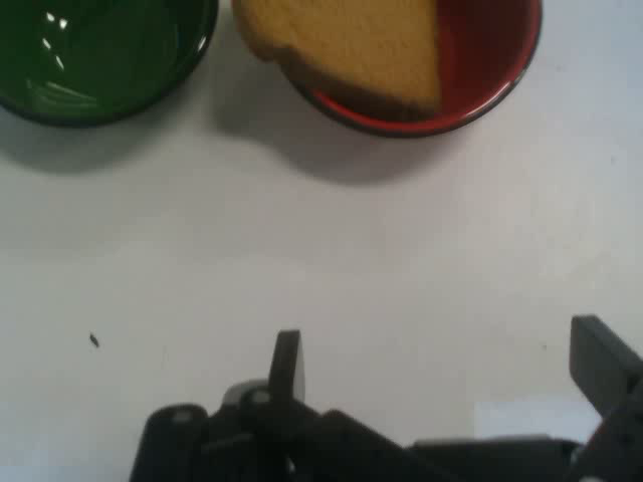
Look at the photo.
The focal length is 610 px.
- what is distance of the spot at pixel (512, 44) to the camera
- 359 millimetres
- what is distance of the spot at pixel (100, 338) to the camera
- 380 millimetres
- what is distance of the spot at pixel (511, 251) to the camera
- 381 millimetres
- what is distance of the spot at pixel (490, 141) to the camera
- 392 millimetres
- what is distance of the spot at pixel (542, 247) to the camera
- 381 millimetres
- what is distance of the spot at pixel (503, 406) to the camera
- 367 millimetres
